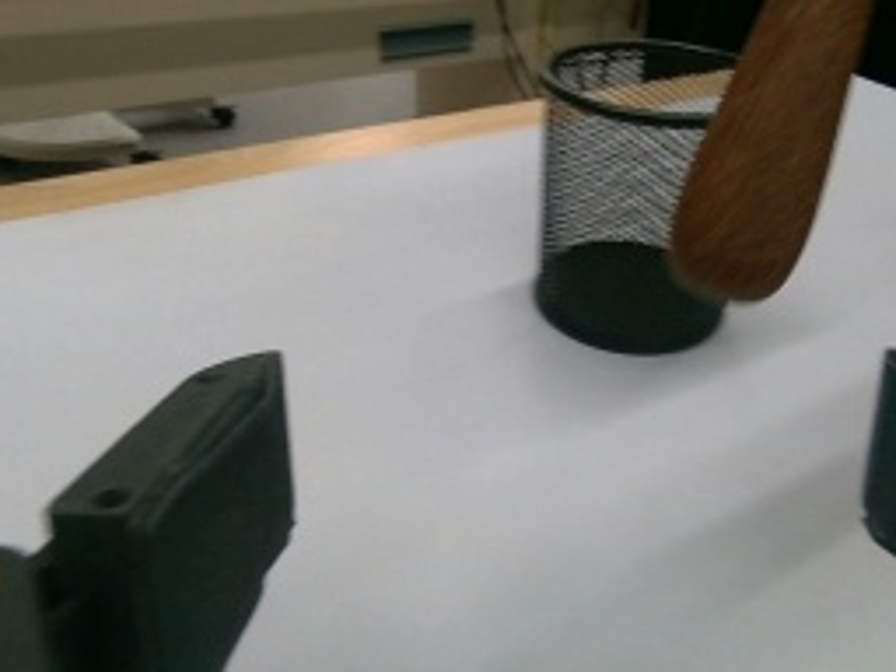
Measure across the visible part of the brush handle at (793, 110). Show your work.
Physical size: about 2.3 cm
Endpoints: (728, 88), (834, 124)
Apparent size = sqrt((834 - 728)^2 + (124 - 88)^2) = 112 px
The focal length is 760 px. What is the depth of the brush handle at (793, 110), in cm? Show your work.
Depth = focal length * physical size / apparent size = 760 * 2.3 / 112 = 15.6 cm
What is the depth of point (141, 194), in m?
0.430
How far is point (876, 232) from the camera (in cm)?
39.4
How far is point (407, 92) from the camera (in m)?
2.249
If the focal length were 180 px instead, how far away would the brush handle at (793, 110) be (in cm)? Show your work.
Depth = focal length * physical size / apparent size = 180 * 2.3 / 112 = 3.7 cm
